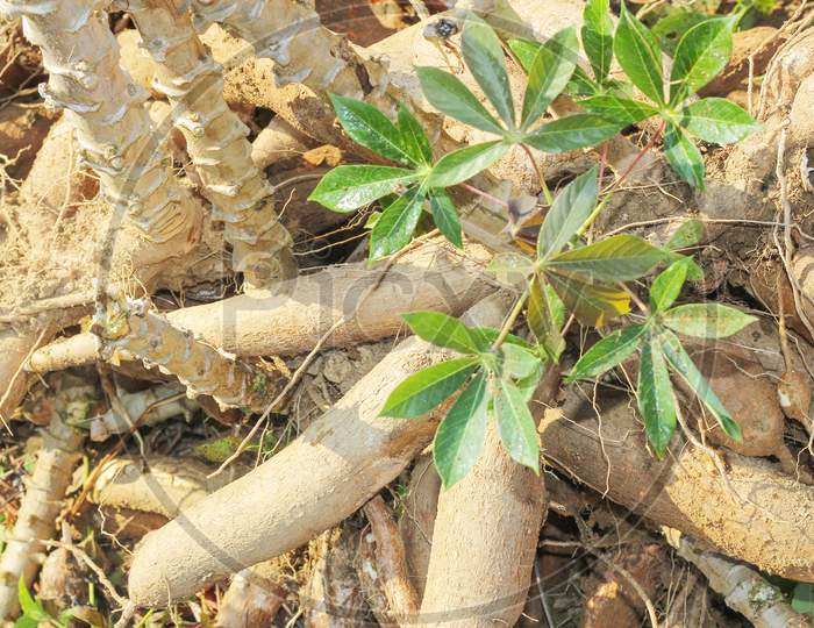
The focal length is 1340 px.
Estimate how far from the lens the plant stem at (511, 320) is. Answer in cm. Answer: 82.1 centimeters
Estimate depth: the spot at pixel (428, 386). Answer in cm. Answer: 80.6 centimeters
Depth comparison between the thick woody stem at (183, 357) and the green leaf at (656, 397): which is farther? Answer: the thick woody stem
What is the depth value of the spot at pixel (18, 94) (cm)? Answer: 125.0 centimeters
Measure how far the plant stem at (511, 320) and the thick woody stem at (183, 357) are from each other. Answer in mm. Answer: 266 millimeters
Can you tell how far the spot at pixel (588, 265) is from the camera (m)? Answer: 0.789 meters
